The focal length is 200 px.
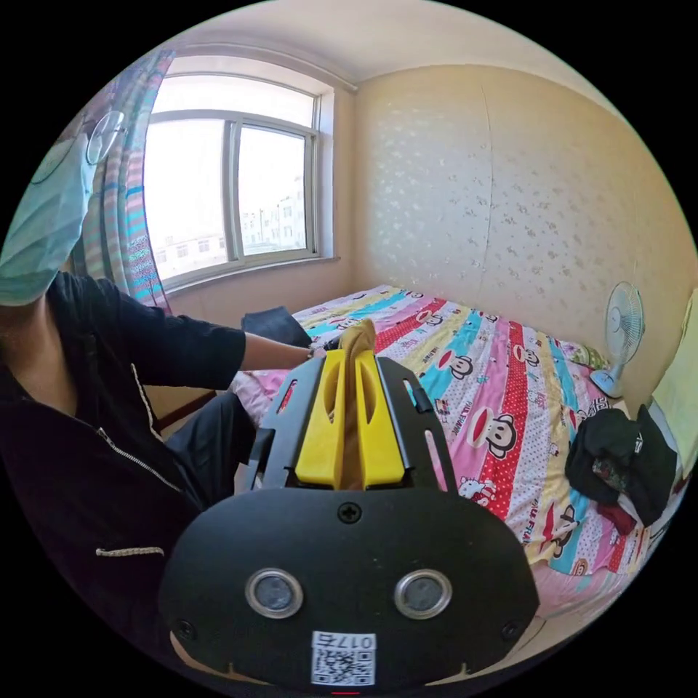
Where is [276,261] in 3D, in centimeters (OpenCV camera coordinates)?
(-62.4, -80.8, 159.4)

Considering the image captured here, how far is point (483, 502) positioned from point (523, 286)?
1522mm

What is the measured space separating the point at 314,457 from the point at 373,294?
167.6cm

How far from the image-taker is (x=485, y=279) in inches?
51.77

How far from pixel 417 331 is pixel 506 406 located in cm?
62.4

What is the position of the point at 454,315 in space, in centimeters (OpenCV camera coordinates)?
(75.7, -28.6, 133.3)

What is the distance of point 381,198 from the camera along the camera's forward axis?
5.093 ft

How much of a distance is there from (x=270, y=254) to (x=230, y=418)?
4.705 feet

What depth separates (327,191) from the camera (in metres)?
1.523

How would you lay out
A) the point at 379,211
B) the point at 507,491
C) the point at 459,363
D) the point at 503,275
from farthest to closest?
the point at 379,211 > the point at 503,275 > the point at 459,363 > the point at 507,491

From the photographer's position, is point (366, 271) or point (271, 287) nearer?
point (271, 287)

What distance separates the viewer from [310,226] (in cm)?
171.7

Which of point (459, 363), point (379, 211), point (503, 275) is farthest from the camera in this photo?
point (379, 211)

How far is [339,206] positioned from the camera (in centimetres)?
164.2

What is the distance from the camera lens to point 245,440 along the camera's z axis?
0.595 metres

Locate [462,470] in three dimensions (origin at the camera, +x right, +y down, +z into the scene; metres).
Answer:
(0.285, 0.289, 0.421)

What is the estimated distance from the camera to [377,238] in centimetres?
177.3

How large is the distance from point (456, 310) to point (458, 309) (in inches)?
1.24

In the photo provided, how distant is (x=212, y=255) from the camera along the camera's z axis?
3.999 feet

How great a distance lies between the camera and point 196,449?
0.452 meters

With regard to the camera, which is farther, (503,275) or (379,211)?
(379,211)

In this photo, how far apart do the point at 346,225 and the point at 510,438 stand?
2.094 m
